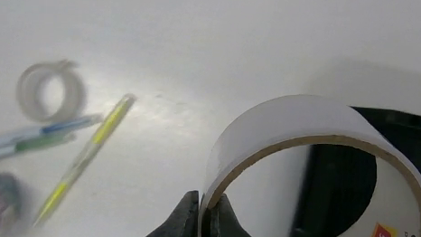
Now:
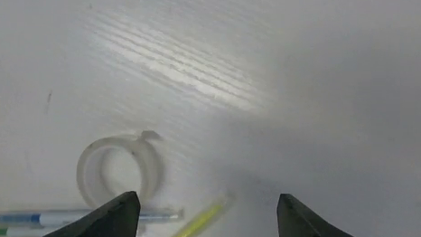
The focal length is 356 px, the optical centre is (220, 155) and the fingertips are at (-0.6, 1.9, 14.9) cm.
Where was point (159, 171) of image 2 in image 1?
[79, 87]
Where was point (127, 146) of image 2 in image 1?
[53, 69]
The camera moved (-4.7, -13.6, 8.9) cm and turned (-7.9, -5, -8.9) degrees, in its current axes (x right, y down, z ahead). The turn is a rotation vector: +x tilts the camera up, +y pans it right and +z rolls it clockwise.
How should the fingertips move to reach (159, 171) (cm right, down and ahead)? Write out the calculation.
In image 1: (79, 87)
Lens distortion: small
Corrected for the turn = (79, 87) rotated by (7.9, 5, 8.9) degrees = (125, 18)
Parallax in y = 18 - 171 = -153 px
Pixels from centre = 18 - 155 = -137 px
Depth = (focal length * move down - pixels from centre * move ahead) / parallax = (356 * (-13.6) - (-137) * 8.9) / (-153) = (-4841.6 - (-1219.3)) / (-153) = -3622.3 / (-153) = 23.7 cm
Right of the camera = (x - centre x) * depth / focal length = (159 - 220) * 23.7 / 356 = -4.1 cm
Down from the camera = (y - centre y) * depth / focal length = (171 - 155) * 23.7 / 356 = 1.1 cm
Offset = (right, down, depth) - fingertips = (-4.1, 1.1, 23.7) - (-0.6, 1.9, 14.9) = (-3.5, -0.8, 8.8) cm
Is that point where the fingertips would close? no
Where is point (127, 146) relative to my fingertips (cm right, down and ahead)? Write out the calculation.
In image 1: (53, 69)
Lens distortion: small
Corrected for the turn = (53, 69) rotated by (7.9, 5, 8.9) degrees = (102, -4)
Parallax in y = -4 - 146 = -150 px
Pixels from centre = -4 - 155 = -159 px
Depth = (focal length * move down - pixels from centre * move ahead) / parallax = (356 * (-13.6) - (-159) * 8.9) / (-150) = (-4841.6 - (-1415.1)) / (-150) = -3426.5 / (-150) = 22.8 cm
Right of the camera = (x - centre x) * depth / focal length = (127 - 220) * 22.8 / 356 = -6.0 cm
Down from the camera = (y - centre y) * depth / focal length = (146 - 155) * 22.8 / 356 = -0.6 cm
Offset = (right, down, depth) - fingertips = (-6.0, -0.6, 22.8) - (-0.6, 1.9, 14.9) = (-5.4, -2.5, 7.9) cm
Is that point where the fingertips would close? no
